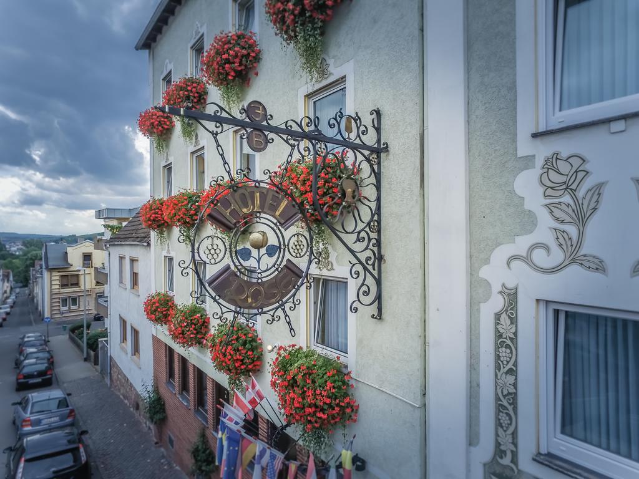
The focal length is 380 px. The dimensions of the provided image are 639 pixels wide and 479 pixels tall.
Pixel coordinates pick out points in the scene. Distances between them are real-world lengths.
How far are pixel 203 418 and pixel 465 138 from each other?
29.9 ft

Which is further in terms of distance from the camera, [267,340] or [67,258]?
[67,258]

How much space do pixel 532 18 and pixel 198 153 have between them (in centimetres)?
806

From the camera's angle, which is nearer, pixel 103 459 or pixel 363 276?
pixel 363 276

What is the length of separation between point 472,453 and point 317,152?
363cm

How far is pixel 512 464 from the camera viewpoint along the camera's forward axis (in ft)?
10.7

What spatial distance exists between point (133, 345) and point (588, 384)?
1594cm

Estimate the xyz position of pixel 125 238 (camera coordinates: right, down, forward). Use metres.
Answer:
(-7.78, -0.04, 15.26)

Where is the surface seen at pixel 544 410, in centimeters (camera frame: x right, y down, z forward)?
(183, 139, 309)

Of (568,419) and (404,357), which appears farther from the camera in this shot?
(404,357)

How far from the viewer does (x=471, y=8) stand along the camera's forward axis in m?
3.47

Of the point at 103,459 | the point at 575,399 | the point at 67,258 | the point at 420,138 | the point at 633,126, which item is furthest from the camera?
the point at 67,258

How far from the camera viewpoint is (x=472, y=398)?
352cm

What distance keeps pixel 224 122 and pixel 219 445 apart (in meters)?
4.74

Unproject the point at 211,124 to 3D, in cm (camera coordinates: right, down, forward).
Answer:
(-245, -260, 858)

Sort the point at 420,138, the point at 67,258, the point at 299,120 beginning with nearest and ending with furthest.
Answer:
the point at 420,138
the point at 299,120
the point at 67,258

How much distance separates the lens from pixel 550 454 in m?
3.07

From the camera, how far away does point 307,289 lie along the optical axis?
5309mm

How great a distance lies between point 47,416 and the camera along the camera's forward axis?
1225cm

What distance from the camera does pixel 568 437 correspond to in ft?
9.91

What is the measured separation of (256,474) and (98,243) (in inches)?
1064

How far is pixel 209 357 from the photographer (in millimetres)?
8734

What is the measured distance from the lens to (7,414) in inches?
620
